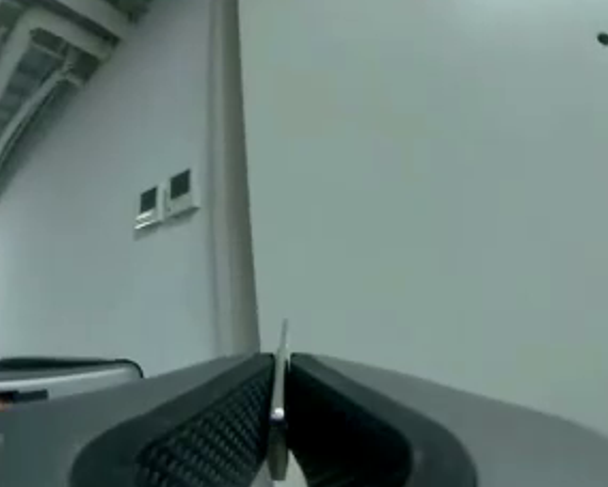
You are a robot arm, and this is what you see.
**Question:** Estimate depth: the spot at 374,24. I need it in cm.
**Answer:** Approximately 34.3 cm.

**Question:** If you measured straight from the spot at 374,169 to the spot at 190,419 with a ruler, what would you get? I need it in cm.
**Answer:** Approximately 30.5 cm.

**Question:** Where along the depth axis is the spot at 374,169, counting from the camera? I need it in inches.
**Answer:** Approximately 12.9 in.

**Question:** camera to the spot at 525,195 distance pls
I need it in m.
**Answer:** Approximately 0.260 m.

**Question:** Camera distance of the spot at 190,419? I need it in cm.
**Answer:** Approximately 6.5 cm.

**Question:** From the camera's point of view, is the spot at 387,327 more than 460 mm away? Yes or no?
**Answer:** No.

